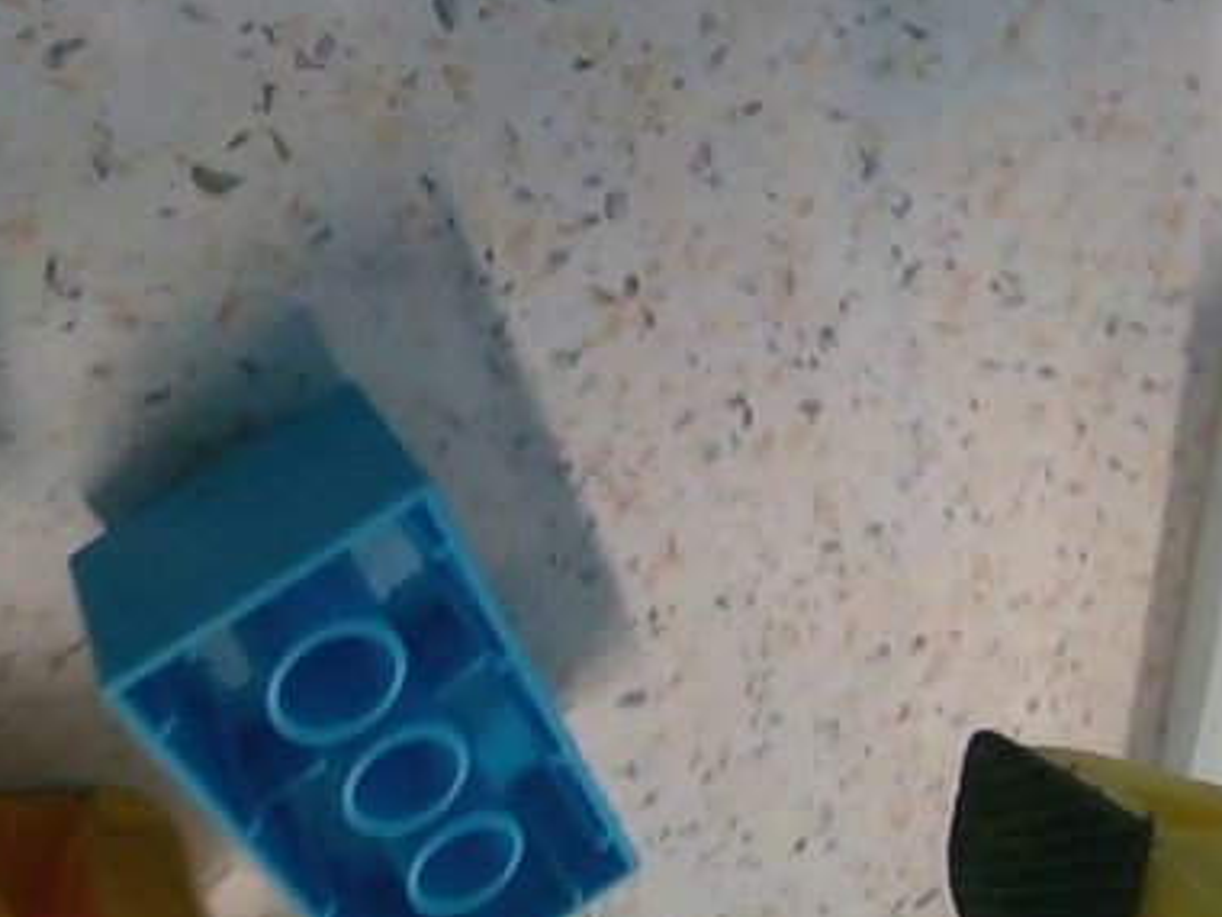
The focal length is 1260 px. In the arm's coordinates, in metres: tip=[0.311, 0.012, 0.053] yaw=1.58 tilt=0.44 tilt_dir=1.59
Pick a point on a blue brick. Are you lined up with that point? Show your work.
Blue brick: at (303, 645)
Spot straight below the gripper: (347, 643)
Offset right in the image ≈ -0.004 m
Offset up in the image ≈ 0.001 m
Image right, in the arm's axes = (cos(yaw), sin(yaw)) = (cos(1.58), sin(1.58)) = (-0.009, 1.000)
Image up, in the arm's axes = (-sin(yaw), cos(yaw)) = (-1.000, -0.009)
Move = offset right * image right + offset up * image up = -0.004 * (-0.009, 1.000) + 0.001 * (-1.000, -0.009) = (-0.001, -0.004) m
Target = tip + move = (0.311, 0.012) + (-0.001, -0.004) = (0.310, 0.008) m
Distance to move = sqrt((-0.001)^2 + (-0.004)^2) = 0.004 m
Lined up (within 0.02 m)? 0.004 < 0.02, so yes
